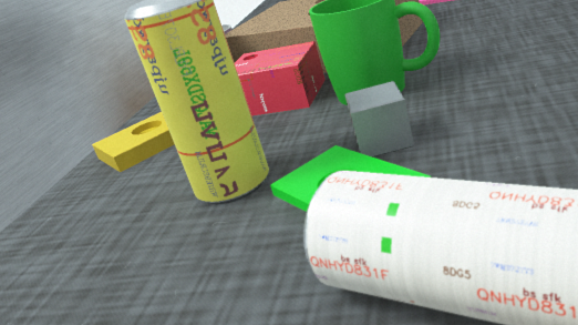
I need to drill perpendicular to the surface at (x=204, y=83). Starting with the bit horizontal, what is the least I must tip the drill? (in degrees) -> ~0 deg
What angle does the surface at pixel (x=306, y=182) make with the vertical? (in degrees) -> ~90 deg
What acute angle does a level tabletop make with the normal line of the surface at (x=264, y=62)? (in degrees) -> ~90 deg
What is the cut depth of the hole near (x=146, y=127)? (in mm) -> ~6 millimeters
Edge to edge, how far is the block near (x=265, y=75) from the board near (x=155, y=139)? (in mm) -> ~30 millimeters
